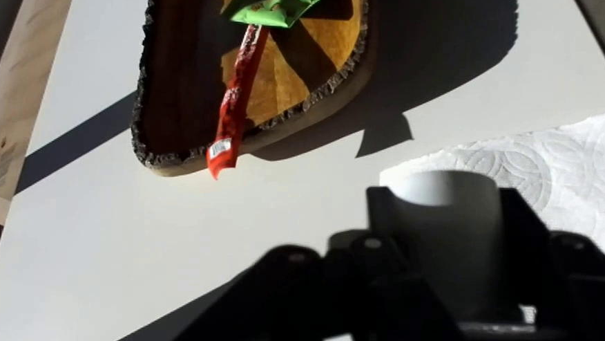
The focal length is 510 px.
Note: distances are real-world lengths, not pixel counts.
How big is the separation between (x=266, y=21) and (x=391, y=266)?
0.398 m

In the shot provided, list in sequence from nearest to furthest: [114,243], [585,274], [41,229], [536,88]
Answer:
1. [585,274]
2. [536,88]
3. [114,243]
4. [41,229]

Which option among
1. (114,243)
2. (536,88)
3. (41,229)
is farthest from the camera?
(41,229)

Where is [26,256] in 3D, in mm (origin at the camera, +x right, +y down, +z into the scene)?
(-298, 93, 579)

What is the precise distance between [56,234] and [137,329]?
0.621 ft

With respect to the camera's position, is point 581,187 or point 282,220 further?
point 282,220

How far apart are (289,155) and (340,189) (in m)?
0.070

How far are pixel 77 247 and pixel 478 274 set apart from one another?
1.619 feet

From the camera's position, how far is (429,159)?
1.168 feet

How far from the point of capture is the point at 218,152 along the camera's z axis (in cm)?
39.7

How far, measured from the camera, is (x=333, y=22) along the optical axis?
474mm

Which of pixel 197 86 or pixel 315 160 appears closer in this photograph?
pixel 315 160

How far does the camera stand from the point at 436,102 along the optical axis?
0.393m

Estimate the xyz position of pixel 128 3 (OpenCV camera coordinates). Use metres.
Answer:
(-0.248, -0.240, 0.753)

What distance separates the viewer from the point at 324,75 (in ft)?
1.474

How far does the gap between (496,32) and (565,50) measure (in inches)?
2.31

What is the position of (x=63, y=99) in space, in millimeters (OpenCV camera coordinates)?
(-318, -95, 711)

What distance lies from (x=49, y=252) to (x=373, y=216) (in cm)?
51.1

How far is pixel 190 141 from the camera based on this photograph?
48.5 cm

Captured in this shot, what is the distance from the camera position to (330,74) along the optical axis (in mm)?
445

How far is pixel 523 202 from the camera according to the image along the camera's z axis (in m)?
0.150

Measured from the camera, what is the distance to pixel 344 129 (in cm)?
42.9

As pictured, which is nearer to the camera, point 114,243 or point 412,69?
point 412,69
